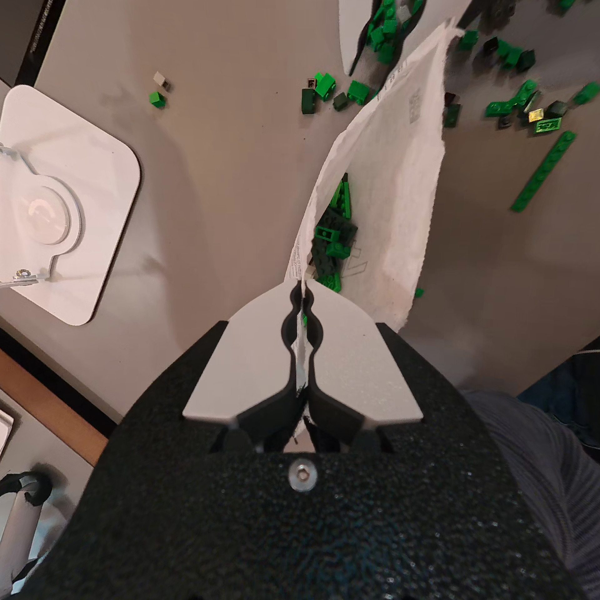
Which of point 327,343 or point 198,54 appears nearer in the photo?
point 327,343

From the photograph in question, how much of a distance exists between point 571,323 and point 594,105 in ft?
0.575

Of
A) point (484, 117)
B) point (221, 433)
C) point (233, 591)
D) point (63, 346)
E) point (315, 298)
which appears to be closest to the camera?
point (233, 591)

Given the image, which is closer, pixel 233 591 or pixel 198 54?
pixel 233 591

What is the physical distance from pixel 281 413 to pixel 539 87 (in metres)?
0.304

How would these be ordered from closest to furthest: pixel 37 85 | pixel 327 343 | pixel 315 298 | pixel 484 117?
pixel 327 343
pixel 315 298
pixel 484 117
pixel 37 85

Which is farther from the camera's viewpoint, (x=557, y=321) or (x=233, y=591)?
(x=557, y=321)

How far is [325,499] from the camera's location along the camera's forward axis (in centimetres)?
4.6

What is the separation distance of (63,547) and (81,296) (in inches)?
13.56

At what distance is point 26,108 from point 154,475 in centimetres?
40.7

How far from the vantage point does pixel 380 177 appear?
5.96 inches

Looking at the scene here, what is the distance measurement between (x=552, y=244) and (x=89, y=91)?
46.2 centimetres

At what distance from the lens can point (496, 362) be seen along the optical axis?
0.808ft

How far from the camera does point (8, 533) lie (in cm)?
28.2

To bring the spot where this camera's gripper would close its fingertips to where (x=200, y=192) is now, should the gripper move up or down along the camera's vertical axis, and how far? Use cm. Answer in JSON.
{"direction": "up", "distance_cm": 10.1}

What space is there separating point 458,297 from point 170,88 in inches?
13.41

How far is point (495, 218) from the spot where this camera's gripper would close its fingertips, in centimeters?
19.8

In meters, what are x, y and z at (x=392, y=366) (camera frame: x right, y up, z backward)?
(0.029, -0.021, -0.078)

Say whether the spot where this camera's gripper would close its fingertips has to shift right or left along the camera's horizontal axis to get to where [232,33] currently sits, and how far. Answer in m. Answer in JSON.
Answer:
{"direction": "left", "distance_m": 0.061}

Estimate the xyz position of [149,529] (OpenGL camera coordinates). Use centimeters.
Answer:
(-2.5, -3.9, -4.3)

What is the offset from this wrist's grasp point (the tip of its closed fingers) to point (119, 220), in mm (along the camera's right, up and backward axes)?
(-197, 78, -131)

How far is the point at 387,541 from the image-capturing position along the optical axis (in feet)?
0.136

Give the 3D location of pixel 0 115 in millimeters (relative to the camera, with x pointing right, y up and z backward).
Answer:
(-327, 201, -274)

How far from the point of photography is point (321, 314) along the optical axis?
0.328ft

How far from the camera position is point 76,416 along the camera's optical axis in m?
0.321

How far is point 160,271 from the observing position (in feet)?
0.931

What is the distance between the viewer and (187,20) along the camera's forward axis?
0.744 ft
